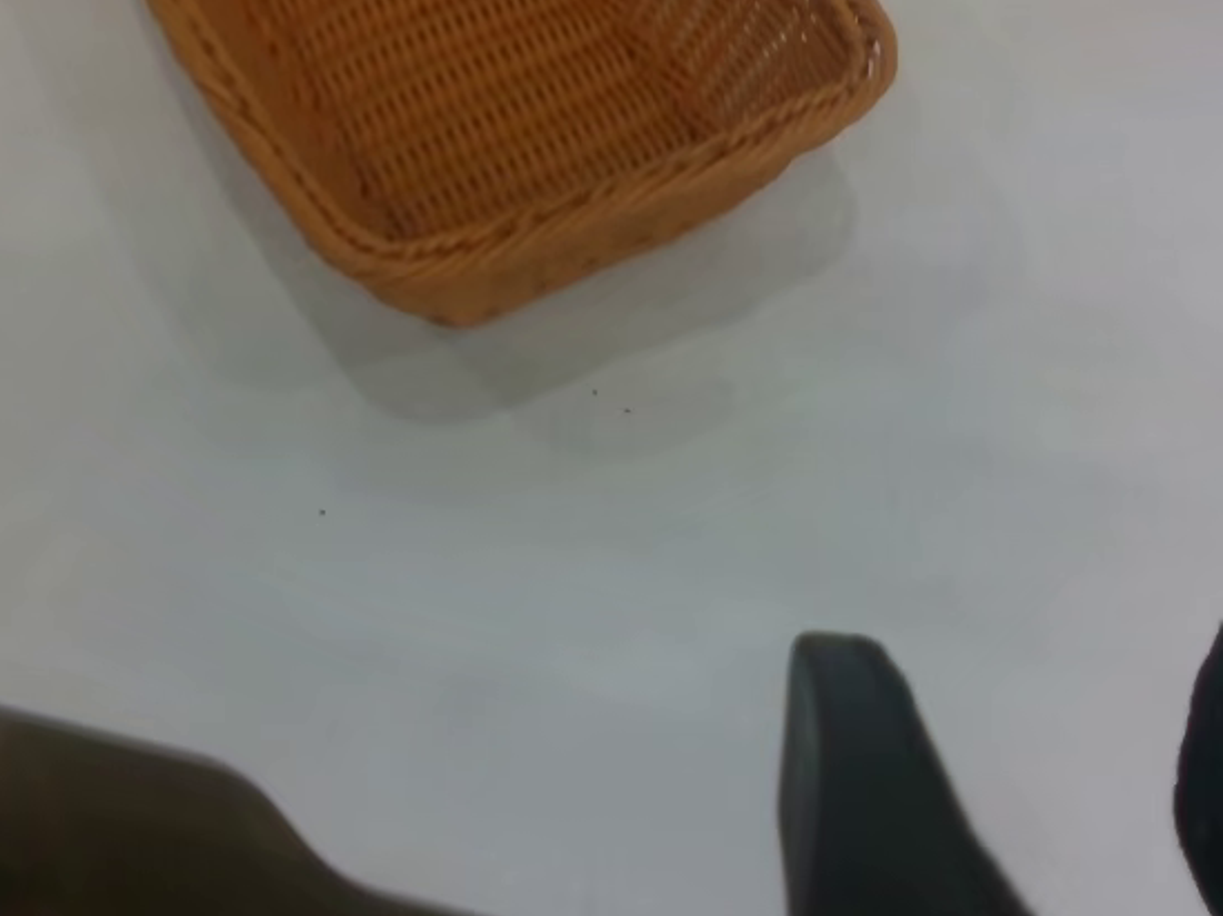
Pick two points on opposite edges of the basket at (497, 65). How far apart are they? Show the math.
Real size ≈ 21.2 cm
Edge pixels: (199, 86), (887, 86)
Apparent size = 887 - 199 = 688 px
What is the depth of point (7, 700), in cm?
42.1
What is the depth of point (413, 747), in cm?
41.4
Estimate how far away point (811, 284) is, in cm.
48.8
